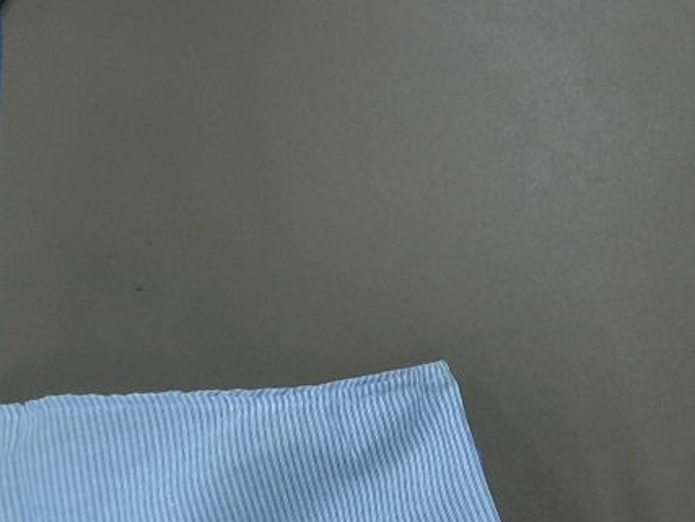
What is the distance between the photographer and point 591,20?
33.4cm

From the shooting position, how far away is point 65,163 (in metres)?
0.35

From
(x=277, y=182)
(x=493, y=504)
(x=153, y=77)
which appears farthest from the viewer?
(x=153, y=77)

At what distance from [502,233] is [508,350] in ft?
0.16

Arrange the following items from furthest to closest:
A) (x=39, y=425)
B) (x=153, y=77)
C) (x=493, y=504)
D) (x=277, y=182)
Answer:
(x=153, y=77) > (x=277, y=182) > (x=39, y=425) > (x=493, y=504)

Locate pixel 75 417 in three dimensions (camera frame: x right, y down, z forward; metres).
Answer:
(-0.107, 0.062, 0.297)

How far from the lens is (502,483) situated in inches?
11.01

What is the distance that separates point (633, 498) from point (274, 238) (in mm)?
173

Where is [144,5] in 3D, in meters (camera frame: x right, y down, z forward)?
(-0.100, -0.126, 0.371)

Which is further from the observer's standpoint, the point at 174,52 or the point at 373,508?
the point at 174,52

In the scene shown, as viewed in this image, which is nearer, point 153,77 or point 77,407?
point 77,407

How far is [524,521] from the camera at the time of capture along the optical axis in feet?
0.90

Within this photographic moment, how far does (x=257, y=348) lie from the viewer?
0.31 m

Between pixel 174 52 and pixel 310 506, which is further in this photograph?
pixel 174 52

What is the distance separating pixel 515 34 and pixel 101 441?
24.6 cm

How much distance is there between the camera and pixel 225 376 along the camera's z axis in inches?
12.07

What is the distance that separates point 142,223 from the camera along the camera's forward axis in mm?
334

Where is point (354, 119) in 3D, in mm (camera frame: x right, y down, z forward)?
(3, -63, 335)

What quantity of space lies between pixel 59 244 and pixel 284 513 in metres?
0.16

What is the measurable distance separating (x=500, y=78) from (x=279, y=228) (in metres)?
0.12

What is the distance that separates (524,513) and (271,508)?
0.09 m

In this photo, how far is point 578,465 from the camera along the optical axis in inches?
10.94

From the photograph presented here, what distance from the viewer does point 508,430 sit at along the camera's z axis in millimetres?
285
